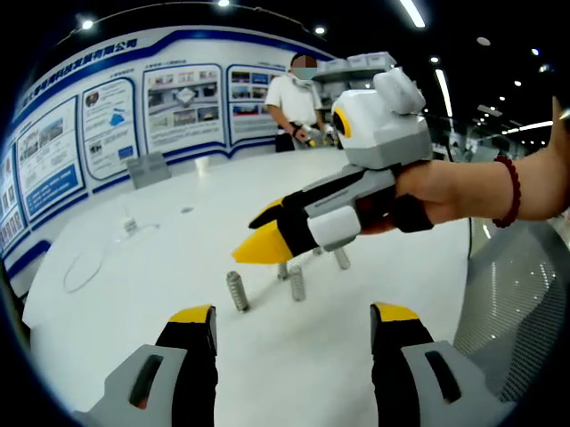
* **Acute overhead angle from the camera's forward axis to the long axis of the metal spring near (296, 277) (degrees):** 4
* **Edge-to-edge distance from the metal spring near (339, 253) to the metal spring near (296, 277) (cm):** 5.8
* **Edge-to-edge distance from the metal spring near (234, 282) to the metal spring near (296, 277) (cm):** 5.3
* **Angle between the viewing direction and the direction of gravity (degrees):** 64
